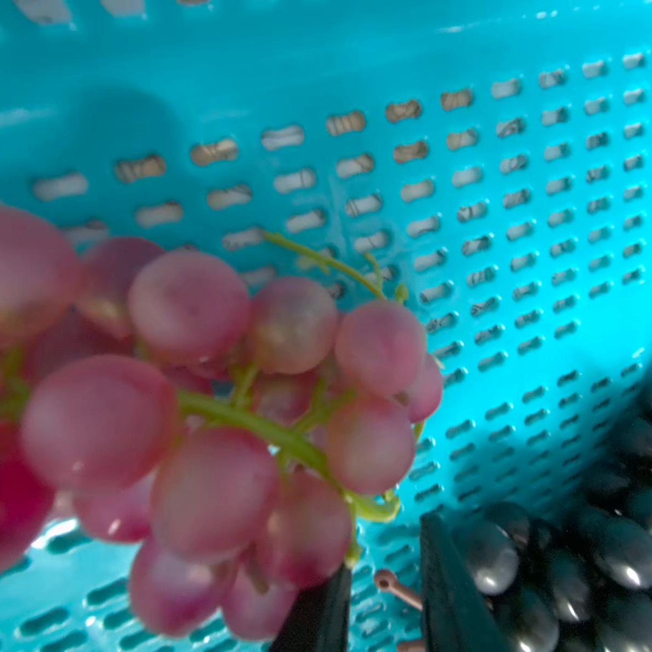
Along the gripper's pointing direction, the teal basket at [616, 177] lies ahead of the fingertips by 0.062 meters.
With respect to the gripper tips, the lateral displacement of the teal basket at [616, 177] is 0.075 meters to the right.
In the tool frame, the teal basket at [616, 177]'s up/down displacement from the approach line is 0.074 meters up.
